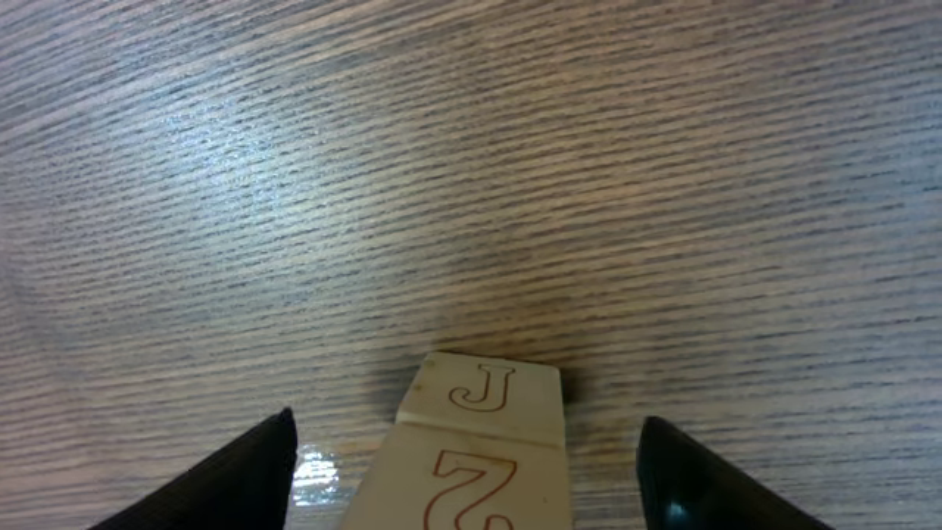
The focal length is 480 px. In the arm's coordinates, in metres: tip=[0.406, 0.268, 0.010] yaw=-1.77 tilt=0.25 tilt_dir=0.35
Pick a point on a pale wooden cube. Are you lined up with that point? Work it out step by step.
Pale wooden cube: at (476, 395)
Going straight down, the gripper lands at: (465, 439)
Offset right in the image ~ 0.002 m
Offset up in the image ~ 0.009 m
Image right, in the arm's axes = (cos(yaw), sin(yaw)) = (cos(-1.77), sin(-1.77)) = (-0.198, -0.980)
Image up, in the arm's axes = (-sin(yaw), cos(yaw)) = (0.980, -0.198)
Move = offset right * image right + offset up * image up = 0.002 * (-0.198, -0.980) + 0.009 * (0.980, -0.198) = (0.008, -0.004) m
New position = tip + move = (0.406, 0.268) + (0.008, -0.004) = (0.414, 0.264) m
Distance to move = sqrt(0.008**2 + (-0.004)**2) = 0.009 m
Lined up (within 0.02 m)? 0.009 < 0.02, so yes
